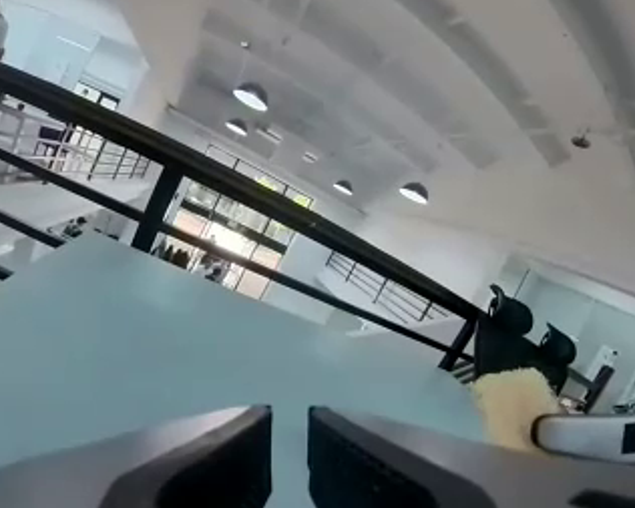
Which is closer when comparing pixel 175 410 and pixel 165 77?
pixel 175 410

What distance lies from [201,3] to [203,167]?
4.435 m

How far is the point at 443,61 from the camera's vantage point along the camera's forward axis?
133.90 inches

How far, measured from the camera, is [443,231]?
552.3 cm

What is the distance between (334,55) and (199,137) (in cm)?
348.7

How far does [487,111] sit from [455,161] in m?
1.414

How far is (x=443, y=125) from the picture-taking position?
450.1 centimetres

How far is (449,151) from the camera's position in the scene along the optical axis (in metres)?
5.013

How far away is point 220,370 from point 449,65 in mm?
4392

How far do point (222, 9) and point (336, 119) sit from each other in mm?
2679

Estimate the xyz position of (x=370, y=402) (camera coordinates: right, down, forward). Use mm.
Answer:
(93, 250, 477)

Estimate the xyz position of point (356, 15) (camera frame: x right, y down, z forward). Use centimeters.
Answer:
(53.5, -295.4, 322.0)

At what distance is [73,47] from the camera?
312.4 centimetres

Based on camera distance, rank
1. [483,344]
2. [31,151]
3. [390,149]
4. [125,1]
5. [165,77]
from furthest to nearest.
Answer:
[390,149] > [165,77] > [31,151] > [125,1] > [483,344]

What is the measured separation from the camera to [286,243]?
698.9 centimetres

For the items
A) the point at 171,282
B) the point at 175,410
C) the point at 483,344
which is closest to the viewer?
the point at 175,410

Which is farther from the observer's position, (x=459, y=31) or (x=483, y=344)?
(x=459, y=31)

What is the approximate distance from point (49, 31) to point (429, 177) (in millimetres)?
6942

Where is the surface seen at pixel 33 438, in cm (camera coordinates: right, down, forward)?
(-19.1, 12.6, 13.4)

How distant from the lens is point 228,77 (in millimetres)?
5016

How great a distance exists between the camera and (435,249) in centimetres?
556.9

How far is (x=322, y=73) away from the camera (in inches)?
172.00

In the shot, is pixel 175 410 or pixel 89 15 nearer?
pixel 175 410
